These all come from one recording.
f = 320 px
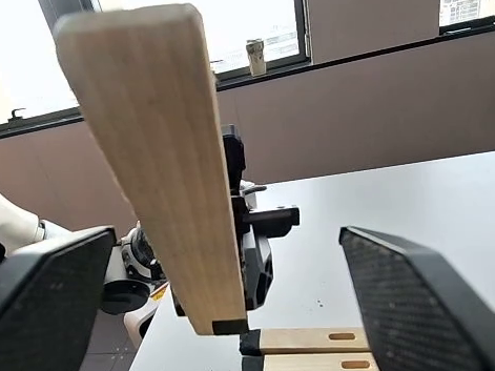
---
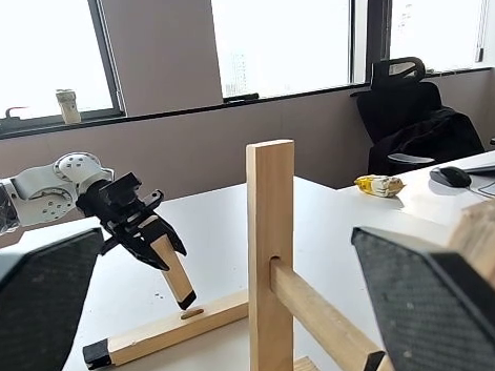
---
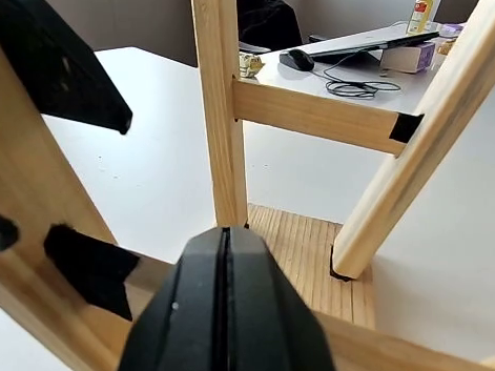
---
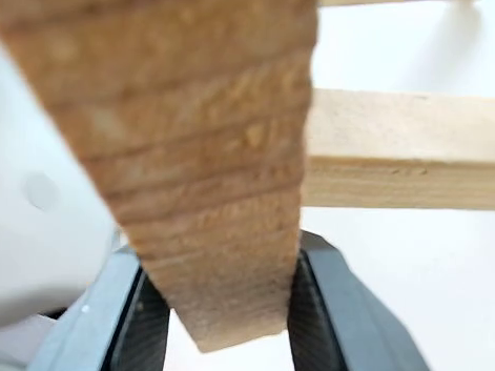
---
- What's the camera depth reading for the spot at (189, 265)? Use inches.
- 2.5 inches.
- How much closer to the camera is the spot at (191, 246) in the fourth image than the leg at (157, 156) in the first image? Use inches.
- 1.1 inches.
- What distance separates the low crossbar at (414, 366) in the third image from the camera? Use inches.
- 3.7 inches.
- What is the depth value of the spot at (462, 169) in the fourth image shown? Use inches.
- 3.4 inches.
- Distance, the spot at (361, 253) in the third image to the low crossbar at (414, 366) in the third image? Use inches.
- 5.7 inches.
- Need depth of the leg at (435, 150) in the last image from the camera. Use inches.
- 3.4 inches.
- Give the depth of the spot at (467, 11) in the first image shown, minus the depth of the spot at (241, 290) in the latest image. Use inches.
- 50.1 inches.
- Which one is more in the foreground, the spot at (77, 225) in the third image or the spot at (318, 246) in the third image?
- The spot at (77, 225) in the third image.
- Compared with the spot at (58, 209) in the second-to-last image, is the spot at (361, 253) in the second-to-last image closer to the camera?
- No.
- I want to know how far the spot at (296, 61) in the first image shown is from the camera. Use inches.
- 59.1 inches.
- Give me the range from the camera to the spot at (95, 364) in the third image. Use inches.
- 4.7 inches.
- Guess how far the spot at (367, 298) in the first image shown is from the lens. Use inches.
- 3.4 inches.
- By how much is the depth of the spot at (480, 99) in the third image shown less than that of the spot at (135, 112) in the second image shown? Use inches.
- 50.6 inches.
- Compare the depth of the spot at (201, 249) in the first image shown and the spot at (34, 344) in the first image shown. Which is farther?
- The spot at (201, 249) in the first image shown.
